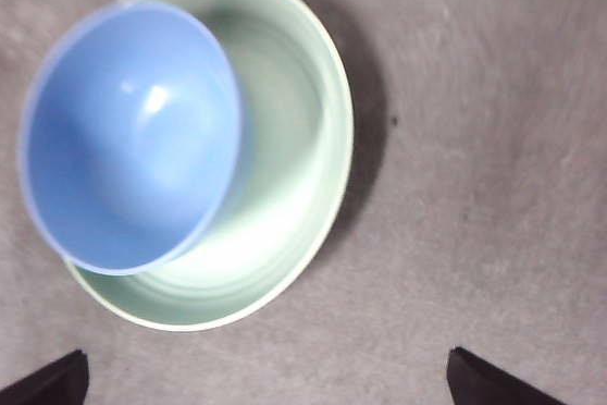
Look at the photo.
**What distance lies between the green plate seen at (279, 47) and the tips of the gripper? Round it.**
0.21 meters.

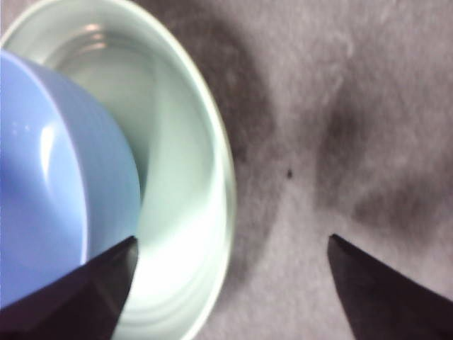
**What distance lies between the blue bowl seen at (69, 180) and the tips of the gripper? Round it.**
0.13 meters.

